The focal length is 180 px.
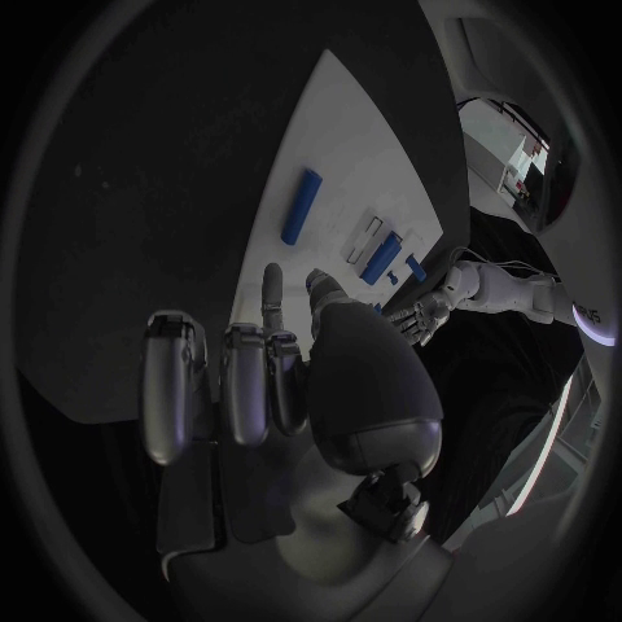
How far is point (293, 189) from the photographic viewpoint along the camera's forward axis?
0.12 meters

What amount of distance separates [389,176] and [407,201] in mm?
59

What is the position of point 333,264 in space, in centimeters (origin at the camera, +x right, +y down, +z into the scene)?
(3.4, -4.5, 21.3)

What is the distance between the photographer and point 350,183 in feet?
0.46

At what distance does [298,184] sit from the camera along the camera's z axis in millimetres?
122

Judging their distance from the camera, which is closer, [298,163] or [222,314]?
[298,163]

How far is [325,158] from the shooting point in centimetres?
11.6

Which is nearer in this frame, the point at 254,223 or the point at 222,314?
the point at 254,223

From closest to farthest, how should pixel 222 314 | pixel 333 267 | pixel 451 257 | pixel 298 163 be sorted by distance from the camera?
pixel 298 163 → pixel 222 314 → pixel 333 267 → pixel 451 257

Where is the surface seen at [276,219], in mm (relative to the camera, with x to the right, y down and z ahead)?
(-24, -60, 135)

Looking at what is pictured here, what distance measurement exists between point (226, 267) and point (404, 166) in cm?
20.6

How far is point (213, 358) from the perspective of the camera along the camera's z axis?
0.24m

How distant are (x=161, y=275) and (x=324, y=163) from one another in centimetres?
15.4

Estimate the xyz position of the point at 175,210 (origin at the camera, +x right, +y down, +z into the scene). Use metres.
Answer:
(-0.090, -0.055, 0.093)

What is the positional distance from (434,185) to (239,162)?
0.869 feet

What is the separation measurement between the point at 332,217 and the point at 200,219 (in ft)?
0.38

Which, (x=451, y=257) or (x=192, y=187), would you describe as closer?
(x=192, y=187)

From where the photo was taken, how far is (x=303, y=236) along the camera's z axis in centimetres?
16.1

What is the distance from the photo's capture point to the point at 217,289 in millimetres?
158

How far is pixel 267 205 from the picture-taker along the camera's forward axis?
0.403 ft

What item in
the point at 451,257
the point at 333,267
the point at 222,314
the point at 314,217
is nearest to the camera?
the point at 314,217

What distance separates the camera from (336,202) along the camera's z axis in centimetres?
15.0
